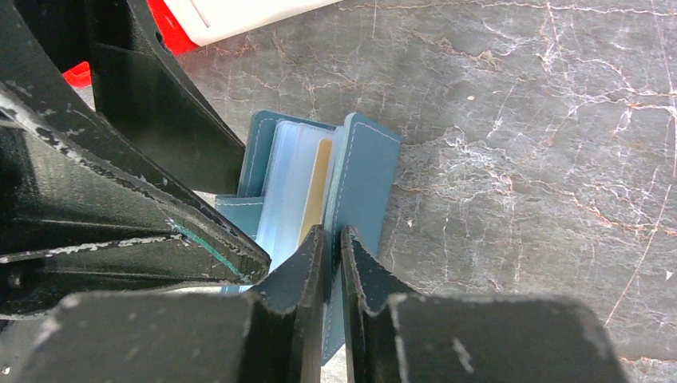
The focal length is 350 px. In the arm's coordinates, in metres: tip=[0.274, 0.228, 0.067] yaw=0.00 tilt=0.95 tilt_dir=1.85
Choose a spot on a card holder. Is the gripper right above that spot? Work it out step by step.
Card holder: pixel (365, 151)
Where the gripper would land: (370, 221)
Error right in the picture ~ 0.014 m
Error up in the picture ~ 0.034 m
Picture right, in the arm's axes = (cos(yaw), sin(yaw)) = (cos(0.00), sin(0.00)) = (1.000, 0.000)
Picture up, in the arm's axes = (-sin(yaw), cos(yaw)) = (0.000, 1.000)
Move = error right * picture right + error up * picture up = 0.014 * (1.000, 0.000) + 0.034 * (0.000, 1.000) = (0.014, 0.034) m
New position = tip + move = (0.274, 0.228) + (0.014, 0.034) = (0.288, 0.262) m
Distance to move = sqrt(0.014**2 + 0.034**2) = 0.037 m
Lined up (within 0.02 m)? 0.037 >= 0.02, so no
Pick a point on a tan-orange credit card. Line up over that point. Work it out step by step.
Tan-orange credit card: pixel (318, 179)
Where the gripper would land: (370, 221)
Error right in the picture ~ -0.007 m
Error up in the picture ~ 0.022 m
Picture right, in the arm's axes = (cos(yaw), sin(yaw)) = (cos(0.00), sin(0.00)) = (1.000, 0.000)
Picture up, in the arm's axes = (-sin(yaw), cos(yaw)) = (0.000, 1.000)
Move = error right * picture right + error up * picture up = -0.007 * (1.000, 0.000) + 0.022 * (0.000, 1.000) = (-0.007, 0.022) m
New position = tip + move = (0.274, 0.228) + (-0.007, 0.022) = (0.267, 0.250) m
Distance to move = sqrt((-0.007)**2 + 0.022**2) = 0.023 m
Already lined up (within 0.02 m)? 0.023 >= 0.02, so no
